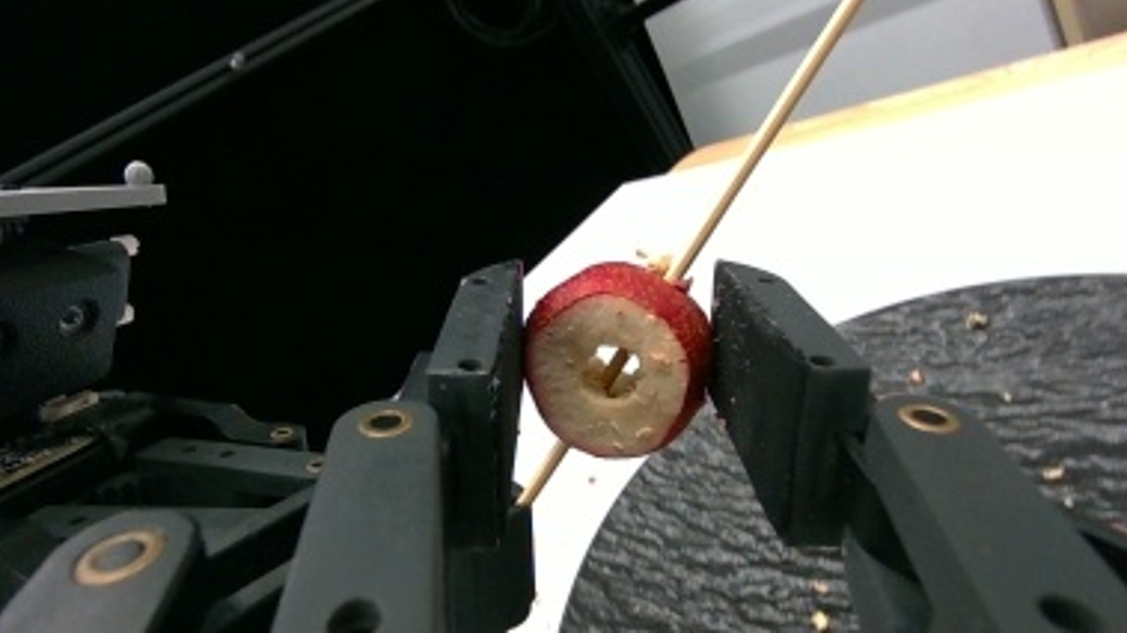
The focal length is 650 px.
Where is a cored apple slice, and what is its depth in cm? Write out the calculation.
Location: (614, 313)
Edges: (617, 263), (617, 456)
Apparent size = 456 - 263 = 193 px
Real size ~ 2.8 cm
Depth = focal length * real size / apparent size = 650 * 2.8 / 193 = 9.4 cm
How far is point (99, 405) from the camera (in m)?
0.150
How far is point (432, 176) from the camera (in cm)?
135.0
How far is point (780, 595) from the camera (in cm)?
17.0
